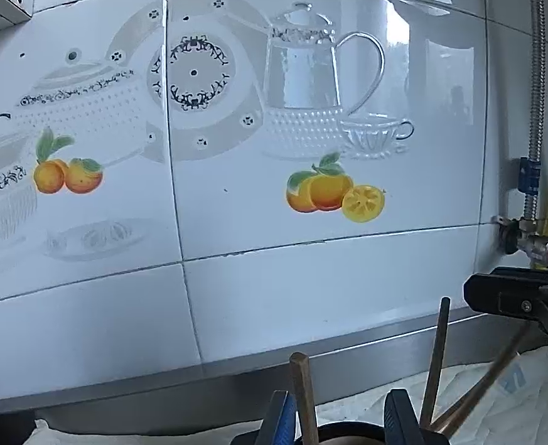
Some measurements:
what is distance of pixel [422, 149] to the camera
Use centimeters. 37.3 centimeters
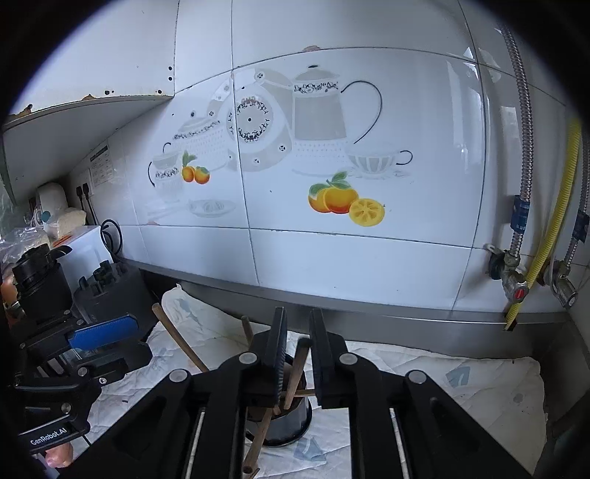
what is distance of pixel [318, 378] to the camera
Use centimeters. 7.3 centimeters
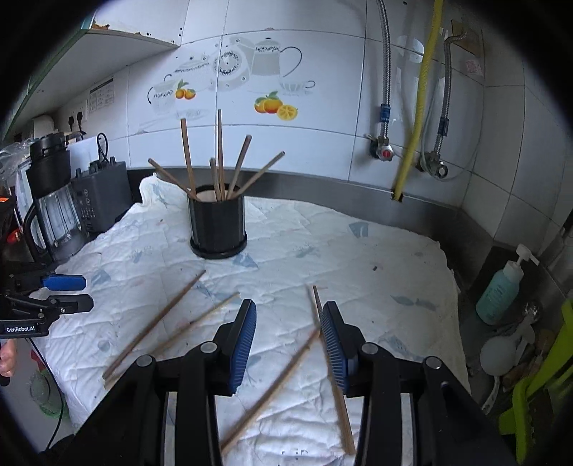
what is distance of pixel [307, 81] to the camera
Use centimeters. 37.8 centimeters
